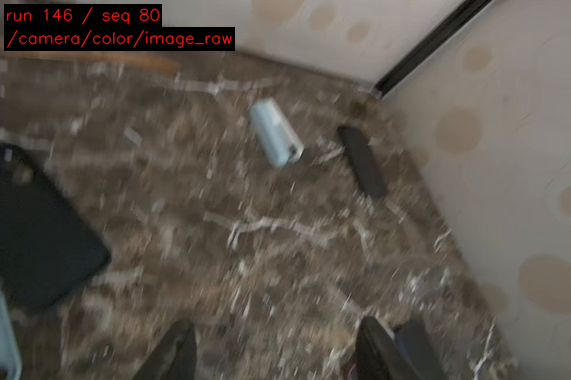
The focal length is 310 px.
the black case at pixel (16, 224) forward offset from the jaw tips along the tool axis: 16 cm
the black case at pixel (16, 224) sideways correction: Left by 22 cm
